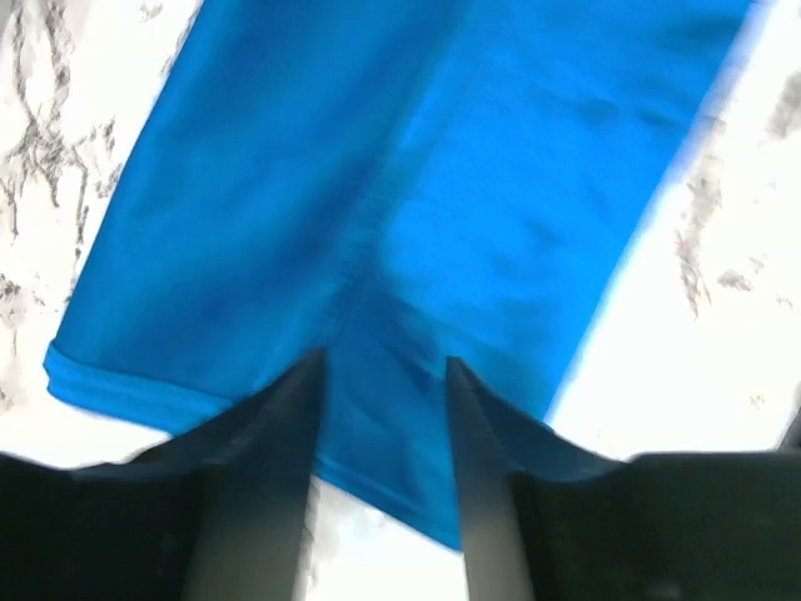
Input: In a straight line, how far is the blue cloth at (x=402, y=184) from the fingertips? Roughly is fine.
Output: approx 6 centimeters
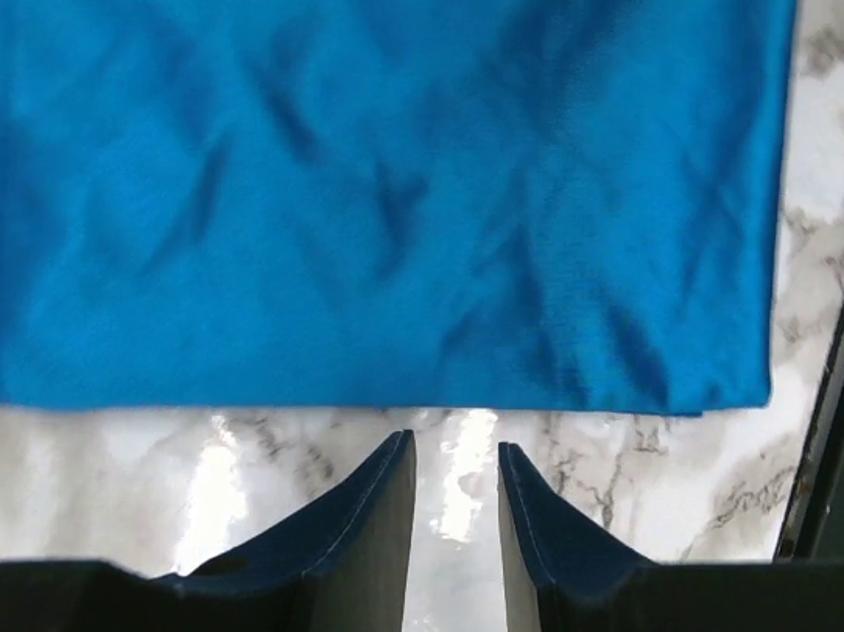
Input: In a straight line, how far is the cloth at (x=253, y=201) from the fingertips? Roughly is fine.
Output: approx 10 centimeters
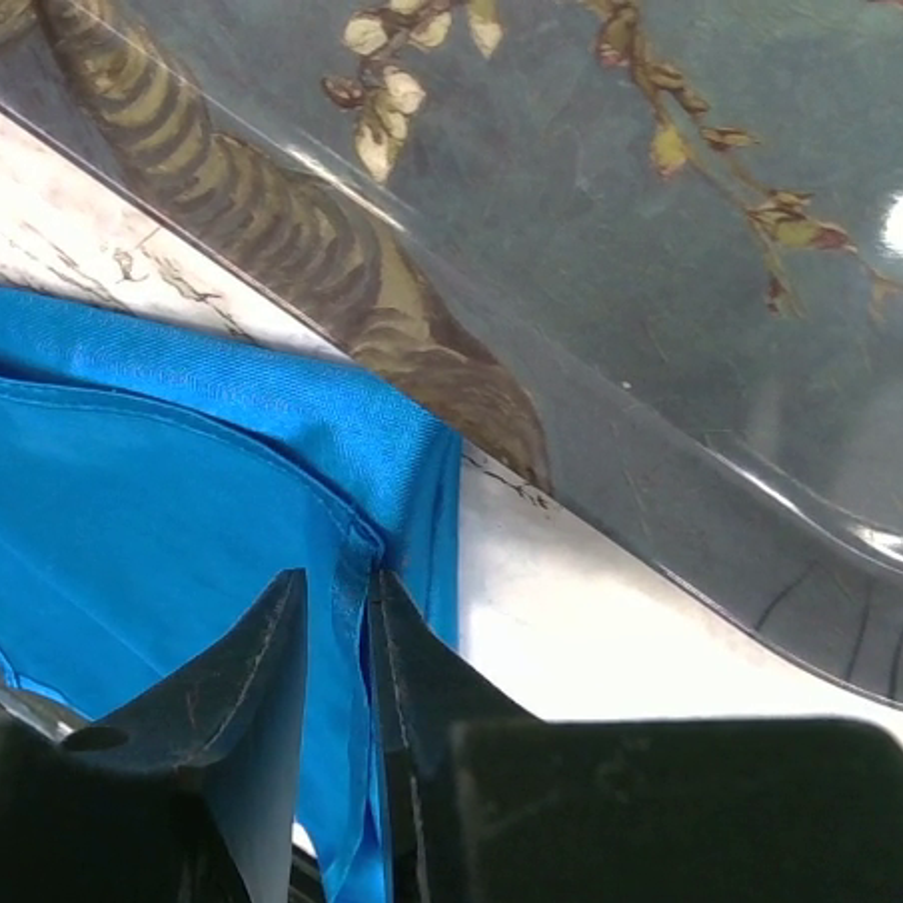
Input: In a straight line, how far is the cloth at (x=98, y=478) from the fingertips? Roughly is fine.
Output: approx 9 centimeters
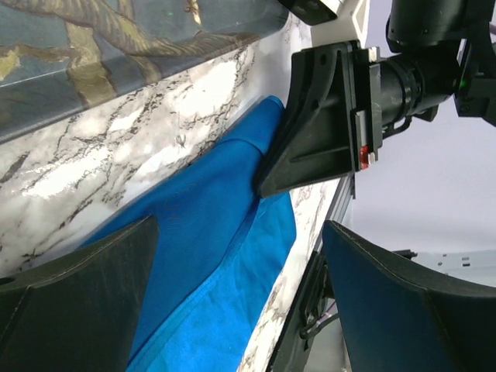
Input: In a straight line, how far is the blue cloth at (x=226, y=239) from the fingertips? Roughly is fine.
Output: approx 6 centimeters
